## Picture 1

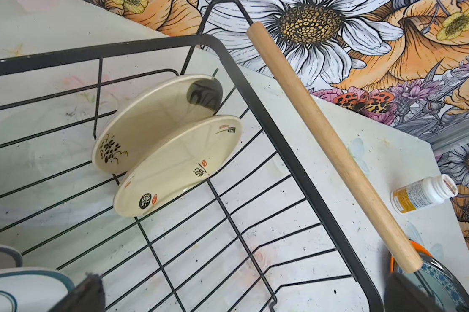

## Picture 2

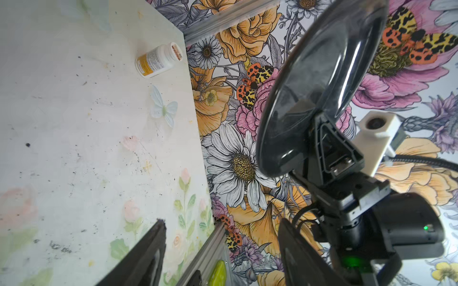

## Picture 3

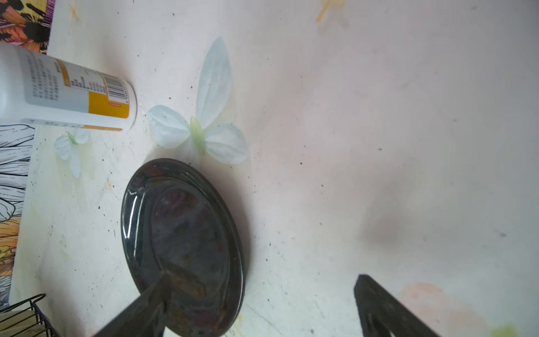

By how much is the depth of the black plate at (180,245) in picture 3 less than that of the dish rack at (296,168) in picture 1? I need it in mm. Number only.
107
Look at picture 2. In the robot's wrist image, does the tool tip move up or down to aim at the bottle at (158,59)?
up
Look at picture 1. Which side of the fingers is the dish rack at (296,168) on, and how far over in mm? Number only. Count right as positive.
53
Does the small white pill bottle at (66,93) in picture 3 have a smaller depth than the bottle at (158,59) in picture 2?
yes
